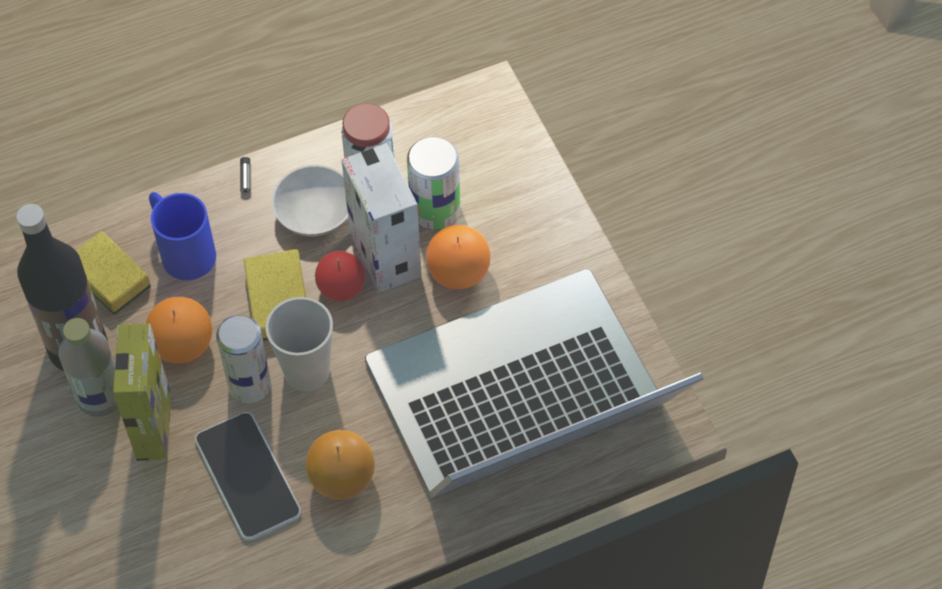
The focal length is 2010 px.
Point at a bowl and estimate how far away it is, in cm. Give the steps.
Pixel: (310, 200)
Edge pixels: (304, 165), (312, 235)
Size in pixels = √((312 - 304)² + (235 - 165)²) = 70 px
Real size ≈ 9.7 cm
Distance from the camera = focal length × real size / size in pixels = 2010 × 9.7 / 70 = 278.5 cm
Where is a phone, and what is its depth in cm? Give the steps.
Pixel: (248, 476)
Edge pixels: (219, 490), (276, 462)
Size in pixels = √((276 - 219)² + (490 - 462)²) = 64 px
Real size ≈ 7.6 cm
Distance from the camera = focal length × real size / size in pixels = 2010 × 7.6 / 64 = 238.7 cm
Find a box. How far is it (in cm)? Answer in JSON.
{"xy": [142, 392], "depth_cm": 229.6}
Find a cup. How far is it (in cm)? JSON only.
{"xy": [302, 336], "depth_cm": 248.8}
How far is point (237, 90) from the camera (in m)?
3.561
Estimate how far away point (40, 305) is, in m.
2.373
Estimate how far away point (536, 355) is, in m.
2.499
